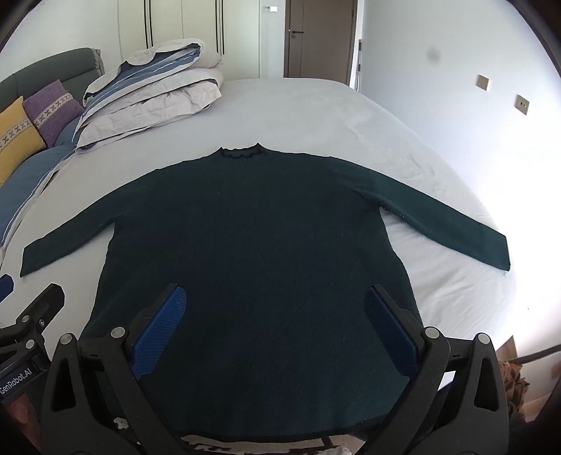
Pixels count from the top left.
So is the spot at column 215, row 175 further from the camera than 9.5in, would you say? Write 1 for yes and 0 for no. 1
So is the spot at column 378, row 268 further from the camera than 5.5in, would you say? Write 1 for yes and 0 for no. 1
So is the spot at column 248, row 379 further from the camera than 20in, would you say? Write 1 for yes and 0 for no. 0
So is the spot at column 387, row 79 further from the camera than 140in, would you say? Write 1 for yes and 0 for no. 0
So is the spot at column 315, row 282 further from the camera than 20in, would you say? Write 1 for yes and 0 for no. 0
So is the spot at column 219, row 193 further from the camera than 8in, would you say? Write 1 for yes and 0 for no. 1
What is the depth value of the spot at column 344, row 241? Looks like 12.4in.
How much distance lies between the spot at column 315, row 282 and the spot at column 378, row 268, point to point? Around 3.8in, point to point.
